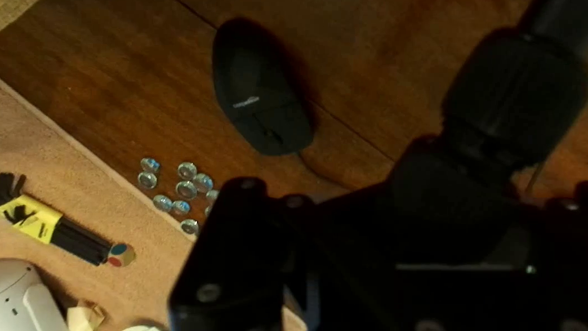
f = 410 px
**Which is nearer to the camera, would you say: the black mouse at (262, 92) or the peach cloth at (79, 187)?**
The black mouse.

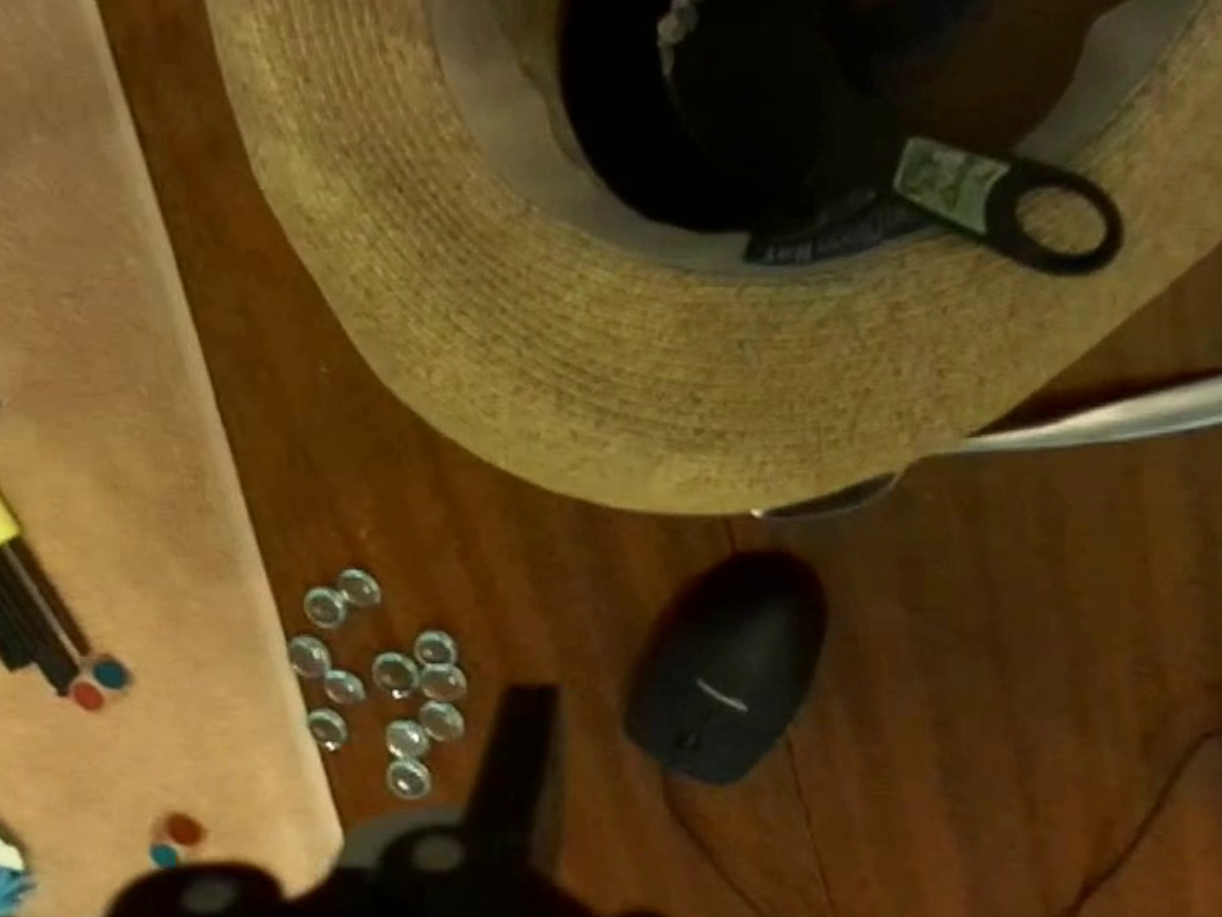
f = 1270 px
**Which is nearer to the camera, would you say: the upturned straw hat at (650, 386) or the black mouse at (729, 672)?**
The upturned straw hat.

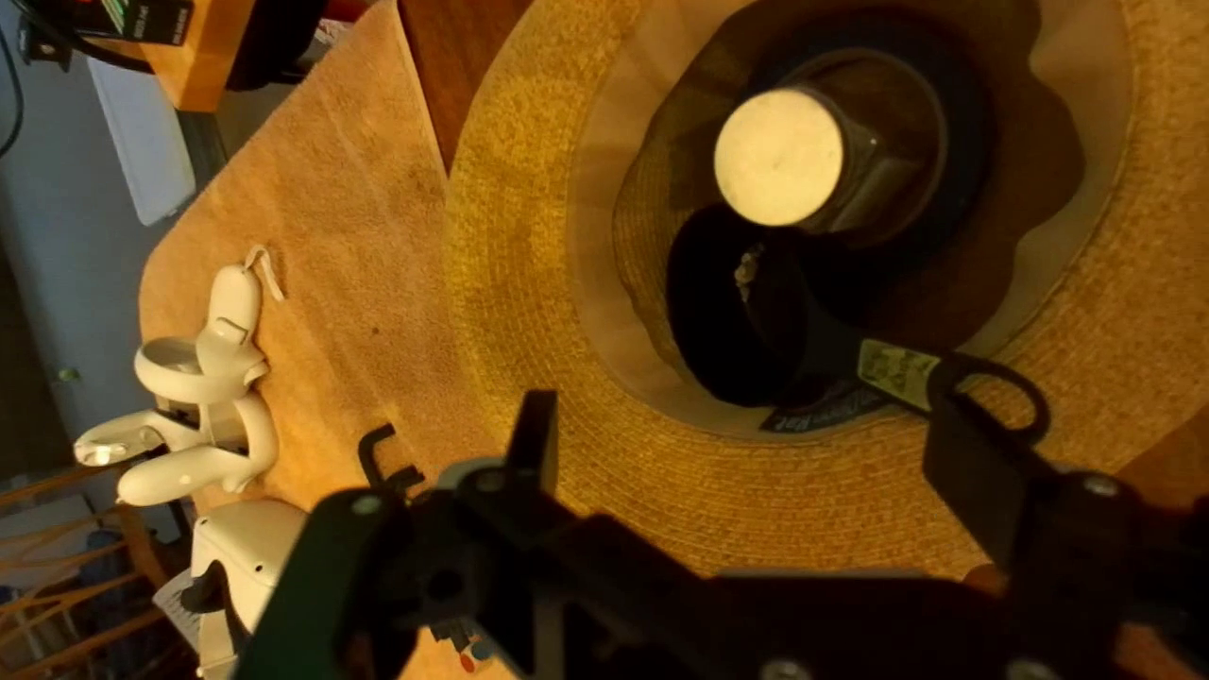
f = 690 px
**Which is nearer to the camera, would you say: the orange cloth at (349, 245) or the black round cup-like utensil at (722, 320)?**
The black round cup-like utensil.

